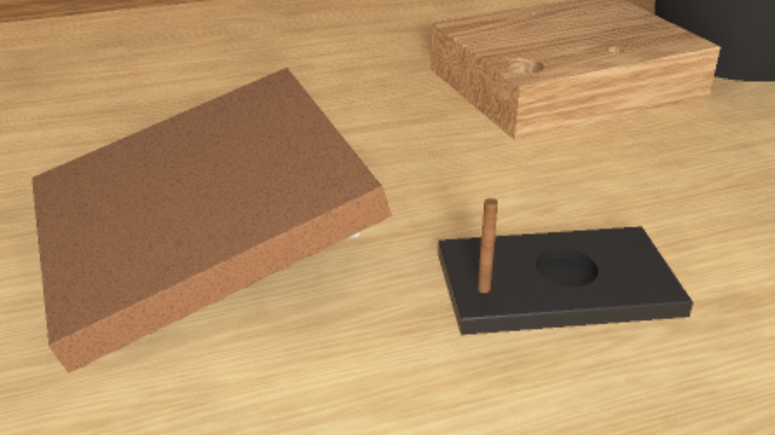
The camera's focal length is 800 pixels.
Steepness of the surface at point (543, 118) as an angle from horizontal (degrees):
90
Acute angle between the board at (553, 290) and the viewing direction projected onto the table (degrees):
83
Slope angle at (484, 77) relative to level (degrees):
90
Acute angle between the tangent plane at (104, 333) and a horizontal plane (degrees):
90
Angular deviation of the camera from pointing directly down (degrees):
55
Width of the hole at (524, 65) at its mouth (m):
0.021
